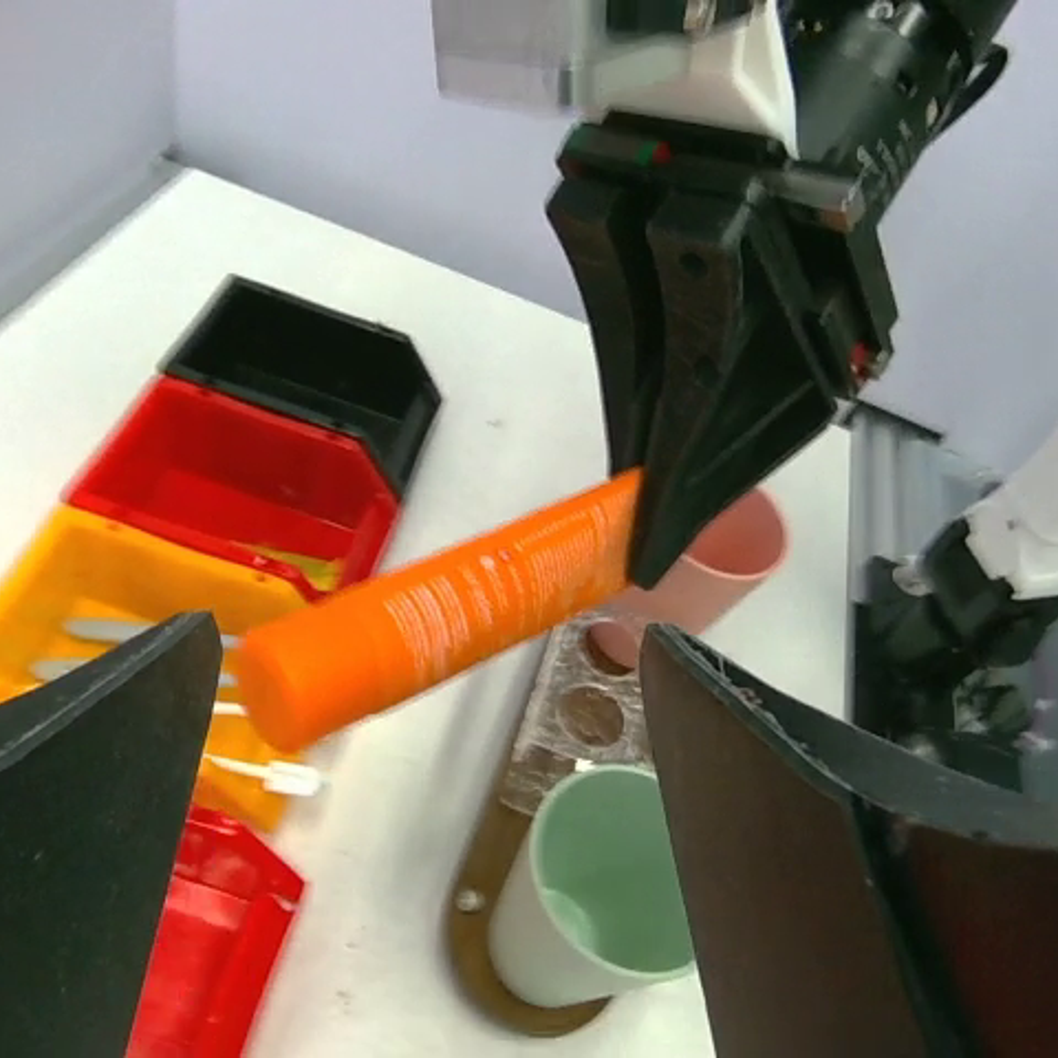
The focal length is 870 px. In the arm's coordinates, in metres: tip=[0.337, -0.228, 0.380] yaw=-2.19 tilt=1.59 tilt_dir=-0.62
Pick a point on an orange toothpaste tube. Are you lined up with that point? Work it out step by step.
Orange toothpaste tube: pixel (342, 660)
Going straight down, the gripper lands at: (308, 1039)
Offset right in the picture ~ -0.013 m (measured parallel to the ground, though from here the point appears right of the landing spot)
Offset up in the picture ~ 0.017 m
Picture right, in the arm's axes = (cos(yaw), sin(yaw)) = (cos(-2.19), sin(-2.19)) = (-0.580, -0.814)
Picture up, in the arm's axes = (-sin(yaw), cos(yaw)) = (0.814, -0.580)
Move = offset right * picture right + offset up * picture up = -0.013 * (-0.580, -0.814) + 0.017 * (0.814, -0.580) = (0.021, 0.001) m
New position = tip + move = (0.337, -0.228) + (0.021, 0.001) = (0.358, -0.227) m
Length of the move = sqrt(0.021**2 + 0.001**2) = 0.021 m
Lined up (within 0.02 m)? 0.021 >= 0.02, so no
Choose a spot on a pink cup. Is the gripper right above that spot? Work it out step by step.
Pink cup: pixel (739, 549)
Going straight down, the gripper lands at: (308, 1039)
Offset right in the picture ~ 0.223 m
Offset up in the picture ~ 0.254 m
Picture right, in the arm's axes = (cos(yaw), sin(yaw)) = (cos(-2.19), sin(-2.19)) = (-0.580, -0.814)
Picture up, in the arm's axes = (-sin(yaw), cos(yaw)) = (0.814, -0.580)
Move = offset right * picture right + offset up * picture up = 0.223 * (-0.580, -0.814) + 0.254 * (0.814, -0.580) = (0.077, -0.329) m
New position = tip + move = (0.337, -0.228) + (0.077, -0.329) = (0.414, -0.557) m
Length of the move = sqrt(0.077**2 + (-0.329)**2) = 0.338 m
Lined up (within 0.02 m)? 0.338 >= 0.02, so no
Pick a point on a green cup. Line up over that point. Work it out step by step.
Green cup: pixel (578, 887)
Going straight down, the gripper lands at: (308, 1039)
Offset right in the picture ~ 0.131 m
Offset up in the picture ~ 0.070 m
Picture right, in the arm's axes = (cos(yaw), sin(yaw)) = (cos(-2.19), sin(-2.19)) = (-0.580, -0.814)
Picture up, in the arm's axes = (-sin(yaw), cos(yaw)) = (0.814, -0.580)
Move = offset right * picture right + offset up * picture up = 0.131 * (-0.580, -0.814) + 0.070 * (0.814, -0.580) = (-0.019, -0.147) m
New position = tip + move = (0.337, -0.228) + (-0.019, -0.147) = (0.318, -0.375) m
Length of the move = sqrt((-0.019)**2 + (-0.147)**2) = 0.148 m
Lined up already (within 0.02 m)? 0.148 >= 0.02, so no
